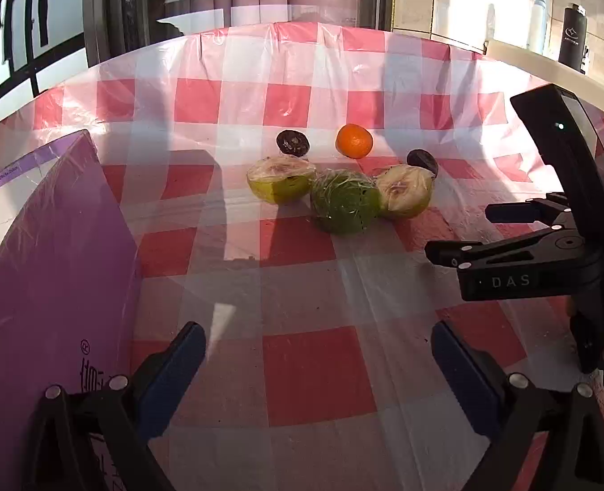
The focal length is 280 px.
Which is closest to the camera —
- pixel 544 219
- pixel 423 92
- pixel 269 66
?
pixel 544 219

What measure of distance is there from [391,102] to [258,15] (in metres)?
0.385

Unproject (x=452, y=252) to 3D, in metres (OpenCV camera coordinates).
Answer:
(0.099, 0.004, 0.163)

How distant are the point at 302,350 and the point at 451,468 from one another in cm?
10.9

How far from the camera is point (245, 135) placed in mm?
315

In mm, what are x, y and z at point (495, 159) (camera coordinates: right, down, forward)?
(290, -133, 329)

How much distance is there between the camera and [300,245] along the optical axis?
0.699ft

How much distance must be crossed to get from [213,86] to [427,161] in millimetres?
257

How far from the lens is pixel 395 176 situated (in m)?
0.228

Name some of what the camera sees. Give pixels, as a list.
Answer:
- purple box [48, 266]

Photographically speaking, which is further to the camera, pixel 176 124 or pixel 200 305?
pixel 176 124

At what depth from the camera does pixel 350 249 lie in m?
0.208

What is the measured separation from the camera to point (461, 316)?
0.159 meters

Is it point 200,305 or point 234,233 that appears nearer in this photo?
point 200,305

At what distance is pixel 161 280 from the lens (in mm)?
189

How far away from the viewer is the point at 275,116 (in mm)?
311

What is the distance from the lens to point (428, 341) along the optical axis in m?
0.148

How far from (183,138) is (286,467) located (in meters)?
0.332
